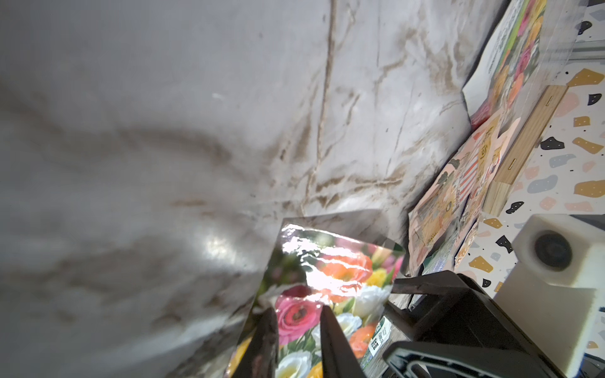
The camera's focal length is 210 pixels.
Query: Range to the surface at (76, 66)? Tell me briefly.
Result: The camera is 3.3cm from the surface at (76, 66).
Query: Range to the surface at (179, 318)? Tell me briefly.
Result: The camera is 6.1cm from the surface at (179, 318).
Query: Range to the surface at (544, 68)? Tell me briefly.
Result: The camera is 28.6cm from the surface at (544, 68).
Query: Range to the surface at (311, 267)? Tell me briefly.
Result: The camera is 9.2cm from the surface at (311, 267).
